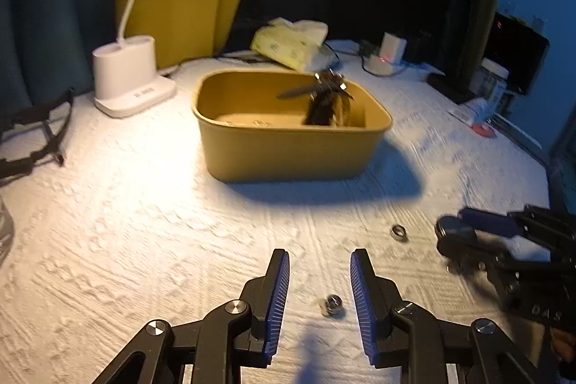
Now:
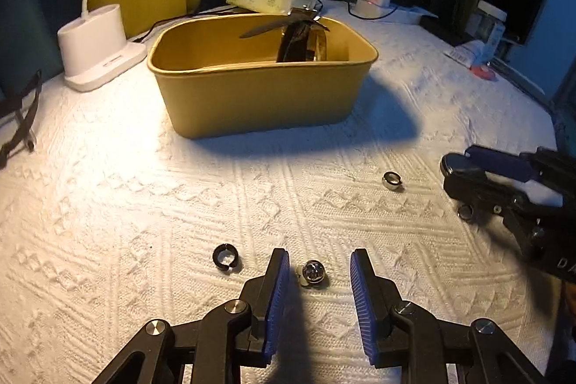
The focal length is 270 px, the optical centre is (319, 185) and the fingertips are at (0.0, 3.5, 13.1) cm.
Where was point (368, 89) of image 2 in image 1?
[380, 149]
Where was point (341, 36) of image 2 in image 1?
[359, 99]
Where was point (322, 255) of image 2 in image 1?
[340, 292]
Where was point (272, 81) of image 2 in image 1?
[302, 142]
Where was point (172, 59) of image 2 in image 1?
[209, 105]
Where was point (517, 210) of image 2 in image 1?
[499, 267]
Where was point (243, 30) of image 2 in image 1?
[278, 90]
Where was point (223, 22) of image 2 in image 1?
[255, 76]
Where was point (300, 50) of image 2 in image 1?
[326, 114]
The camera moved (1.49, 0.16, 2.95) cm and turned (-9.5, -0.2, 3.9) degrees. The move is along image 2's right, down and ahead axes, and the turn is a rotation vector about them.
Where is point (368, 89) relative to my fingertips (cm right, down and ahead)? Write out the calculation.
Match in image 1: (380, 149)
Lens distortion: too large to triangulate
Estimated depth ≈ 24.8 cm
Right of the camera ≈ 4.8 cm
Down from the camera ≈ -9.3 cm
Offset = (right, down, depth) − fingertips = (4.8, -9.3, 24.8) − (0.0, 3.5, 13.1) = (4.8, -12.8, 11.7) cm
Is that point where the fingertips would close? no
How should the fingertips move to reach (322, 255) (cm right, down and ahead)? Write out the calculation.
Match in image 1: (340, 292)
Lens distortion: small
Without the rotation = (340, 292) rotated by (9.5, 0.2, -3.9) degrees = (345, 241)
Disparity in x = 345 − 322 = 23 px
Pixels from centre = 345 − 319 = 26 px
Depth = (focal length × move right − pixels from centre × move ahead) / disparity = (270 × 1.49 − 26 × 2.95) / 23 = (402.3 − 76.7) / 23 = 325.6 / 23 = 14.2 cm
Right of the camera ≈ 0.2 cm
Down from the camera ≈ 3.8 cm
Offset = (right, down, depth) − fingertips = (0.2, 3.8, 14.2) − (0.0, 3.5, 13.1) = (0.2, 0.3, 1.1) cm
Is that point where the fingertips would close? maybe
